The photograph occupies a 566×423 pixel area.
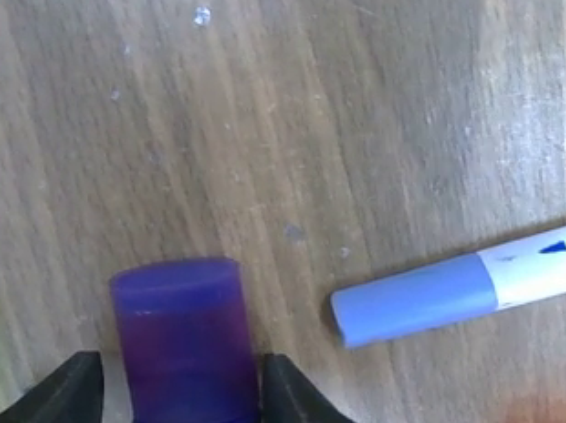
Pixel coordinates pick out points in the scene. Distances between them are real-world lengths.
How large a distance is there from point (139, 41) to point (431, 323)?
79mm

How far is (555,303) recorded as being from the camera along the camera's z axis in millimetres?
153

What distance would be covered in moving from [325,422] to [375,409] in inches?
2.31

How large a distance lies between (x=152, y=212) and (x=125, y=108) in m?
0.021

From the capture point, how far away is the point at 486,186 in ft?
0.480

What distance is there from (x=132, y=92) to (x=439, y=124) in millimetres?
60

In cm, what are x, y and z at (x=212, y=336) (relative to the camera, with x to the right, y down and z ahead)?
(-1.3, 2.4, 13.3)

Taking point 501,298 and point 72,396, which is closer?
point 72,396

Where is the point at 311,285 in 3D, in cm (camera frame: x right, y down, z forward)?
(0.6, 1.6, 15.0)

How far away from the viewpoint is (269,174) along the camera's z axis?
14.4 centimetres

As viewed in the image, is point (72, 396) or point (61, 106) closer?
point (72, 396)

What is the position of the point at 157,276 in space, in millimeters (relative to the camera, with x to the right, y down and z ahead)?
(-24, 13, 138)

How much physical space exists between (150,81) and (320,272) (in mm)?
51

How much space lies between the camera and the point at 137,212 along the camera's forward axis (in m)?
0.145

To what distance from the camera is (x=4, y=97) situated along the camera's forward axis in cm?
13.9

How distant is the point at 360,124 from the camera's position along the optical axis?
143 mm

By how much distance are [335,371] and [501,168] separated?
5.4 centimetres

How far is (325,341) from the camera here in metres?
0.153

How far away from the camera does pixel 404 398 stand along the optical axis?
15.7cm

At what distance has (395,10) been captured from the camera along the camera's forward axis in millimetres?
138
